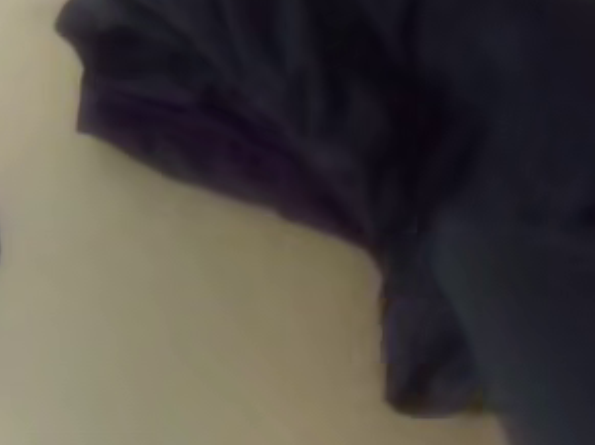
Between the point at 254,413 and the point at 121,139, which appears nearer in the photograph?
the point at 254,413

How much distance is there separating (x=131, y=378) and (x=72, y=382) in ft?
0.103

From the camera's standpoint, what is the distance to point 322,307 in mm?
344

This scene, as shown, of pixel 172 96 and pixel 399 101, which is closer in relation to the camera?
pixel 399 101

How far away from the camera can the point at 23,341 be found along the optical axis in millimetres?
351

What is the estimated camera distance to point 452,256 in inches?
4.29

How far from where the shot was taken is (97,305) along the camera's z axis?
357mm

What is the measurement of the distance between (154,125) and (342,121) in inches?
4.69

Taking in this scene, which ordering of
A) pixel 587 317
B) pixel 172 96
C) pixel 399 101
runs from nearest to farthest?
1. pixel 587 317
2. pixel 399 101
3. pixel 172 96

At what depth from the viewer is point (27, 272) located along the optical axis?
1.214ft

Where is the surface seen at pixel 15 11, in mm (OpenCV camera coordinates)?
(-207, -150, 469)

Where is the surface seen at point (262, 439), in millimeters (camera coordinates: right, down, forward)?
(-14, 102, 317)

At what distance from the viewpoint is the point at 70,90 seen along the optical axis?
1.402 feet

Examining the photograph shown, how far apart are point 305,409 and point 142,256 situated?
0.120 m

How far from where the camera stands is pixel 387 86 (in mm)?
296

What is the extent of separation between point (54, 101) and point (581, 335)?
405mm

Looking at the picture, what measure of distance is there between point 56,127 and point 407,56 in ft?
0.756

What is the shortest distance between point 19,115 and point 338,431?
27.7 cm

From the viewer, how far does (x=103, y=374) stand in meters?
0.339

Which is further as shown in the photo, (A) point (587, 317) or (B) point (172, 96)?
(B) point (172, 96)

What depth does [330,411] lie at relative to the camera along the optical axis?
12.57 inches

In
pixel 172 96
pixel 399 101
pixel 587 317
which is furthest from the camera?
pixel 172 96

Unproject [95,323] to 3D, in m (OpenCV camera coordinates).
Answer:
(-0.102, 0.055, 0.353)
